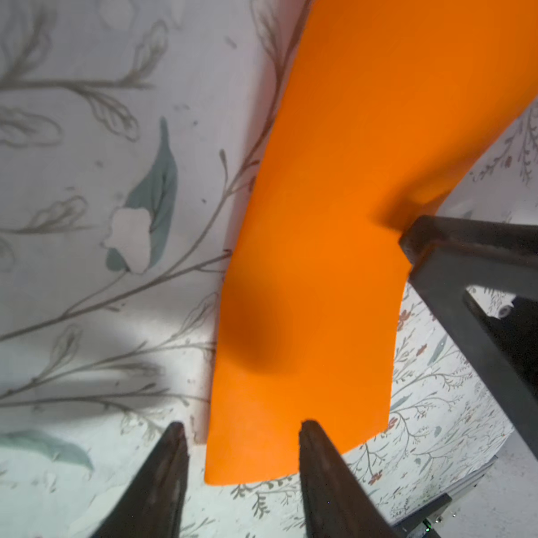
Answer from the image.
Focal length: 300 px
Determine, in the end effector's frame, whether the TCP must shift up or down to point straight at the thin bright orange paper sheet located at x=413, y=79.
up
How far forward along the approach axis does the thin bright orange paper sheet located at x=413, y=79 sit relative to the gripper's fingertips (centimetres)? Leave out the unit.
4.1
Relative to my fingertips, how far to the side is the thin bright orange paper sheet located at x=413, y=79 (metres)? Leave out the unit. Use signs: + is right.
0.051
